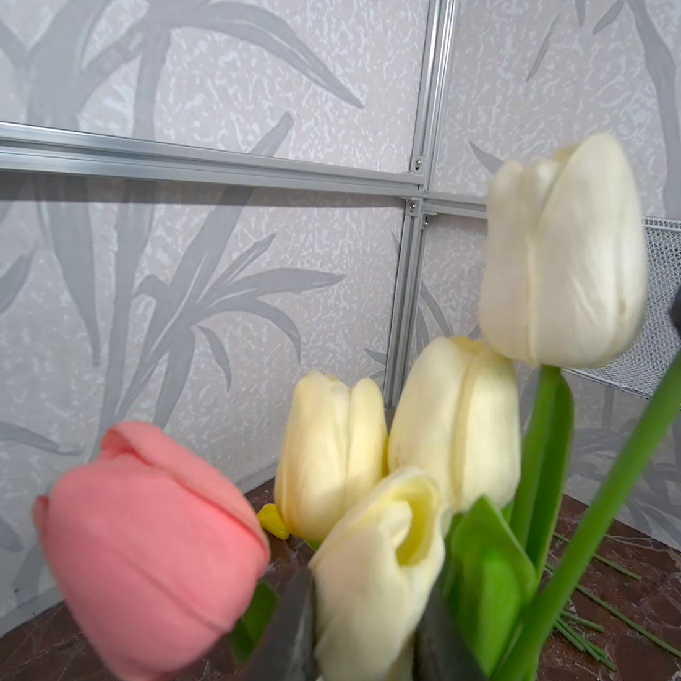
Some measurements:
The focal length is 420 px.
right or left: where does the pink tulip at pixel x=165, y=573 have to go to get to the cream tulip at pixel x=565, y=248?
right
Image-space vertical direction needed to move the pink tulip at pixel x=165, y=573 onto the cream tulip at pixel x=565, y=248: up or down?
up
